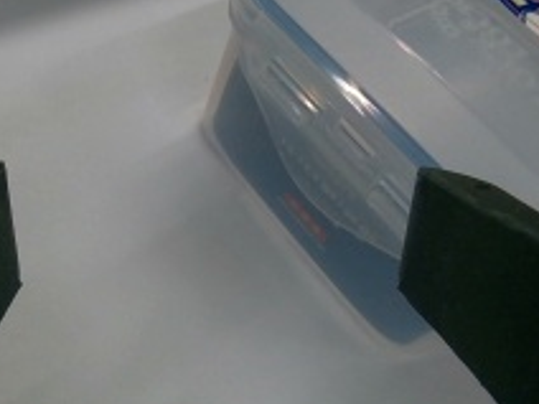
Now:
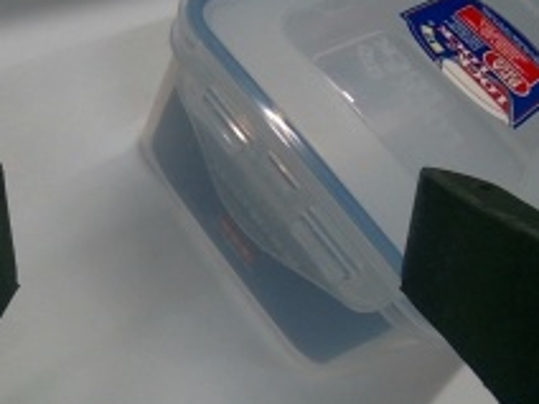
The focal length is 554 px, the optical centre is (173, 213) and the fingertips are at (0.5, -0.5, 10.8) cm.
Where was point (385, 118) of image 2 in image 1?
[466, 79]
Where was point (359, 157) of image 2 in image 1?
[440, 121]
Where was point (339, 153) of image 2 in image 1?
[417, 118]
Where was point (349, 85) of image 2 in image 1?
[425, 47]
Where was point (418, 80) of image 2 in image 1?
[500, 36]
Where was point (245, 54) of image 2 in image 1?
[310, 21]
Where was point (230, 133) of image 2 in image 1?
[297, 103]
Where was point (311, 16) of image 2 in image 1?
out of view
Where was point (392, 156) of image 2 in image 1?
[476, 118]
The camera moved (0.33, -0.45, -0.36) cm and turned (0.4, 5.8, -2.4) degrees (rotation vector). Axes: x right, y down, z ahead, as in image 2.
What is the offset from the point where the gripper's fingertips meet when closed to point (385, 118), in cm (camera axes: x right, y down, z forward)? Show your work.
In image 1: (466, 79)
Lens distortion: small
With the camera's turn undone = (466, 79) rotated by (-0.4, -5.8, 2.4) degrees = (402, 100)
Parallax in y = 100 − 118 = -18 px
Pixels from centre = 100 − 213 = -113 px
Depth = (focal length × move down − pixels from centre × move ahead) / parallax = (554 × (-0.45) − (-113) × (-0.36)) / (-18) = (-249.3 − 40.68) / (-18) = -289.98 / (-18) = 16.1 cm
Right of the camera = (x − centre x) × depth / focal length = (385 − 173) × 16.1 / 554 = 6.2 cm
Down from the camera = (y − centre y) × depth / focal length = (118 − 213) × 16.1 / 554 = -2.8 cm
Offset = (right, down, depth) − fingertips = (6.2, -2.8, 16.1) − (0.5, -0.5, 10.8) = (5.7, -2.3, 5.3) cm
Would the fingertips close on that exact spot? no
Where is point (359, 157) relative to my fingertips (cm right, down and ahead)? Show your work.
In image 1: (440, 121)
Lens distortion: small
With the camera's turn undone = (440, 121) rotated by (-0.4, -5.8, 2.4) degrees = (377, 138)
Parallax in y = 138 − 157 = -19 px
Pixels from centre = 138 − 213 = -75 px
Depth = (focal length × move down − pixels from centre × move ahead) / parallax = (554 × (-0.45) − (-75) × (-0.36)) / (-19) = (-249.3 − 27) / (-19) = -276.3 / (-19) = 14.5 cm
Right of the camera = (x − centre x) × depth / focal length = (359 − 173) × 14.5 / 554 = 4.9 cm
Down from the camera = (y − centre y) × depth / focal length = (157 − 213) × 14.5 / 554 = -1.5 cm
Offset = (right, down, depth) − fingertips = (4.9, -1.5, 14.5) − (0.5, -0.5, 10.8) = (4.4, -1.0, 3.7) cm
Would the fingertips close on that exact spot? no
